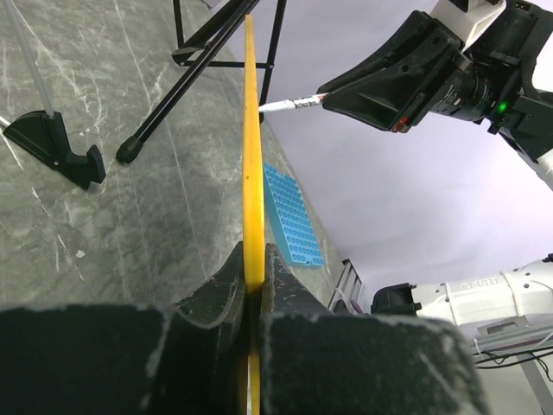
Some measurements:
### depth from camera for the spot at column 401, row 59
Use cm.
about 32.6 cm

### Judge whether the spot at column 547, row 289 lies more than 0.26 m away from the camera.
yes

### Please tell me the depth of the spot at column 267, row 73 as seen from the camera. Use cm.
about 60.2 cm

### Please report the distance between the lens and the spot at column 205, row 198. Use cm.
about 44.4 cm

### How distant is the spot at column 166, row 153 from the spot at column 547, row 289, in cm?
about 52.4 cm

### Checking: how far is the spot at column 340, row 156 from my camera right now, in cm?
about 79.7 cm

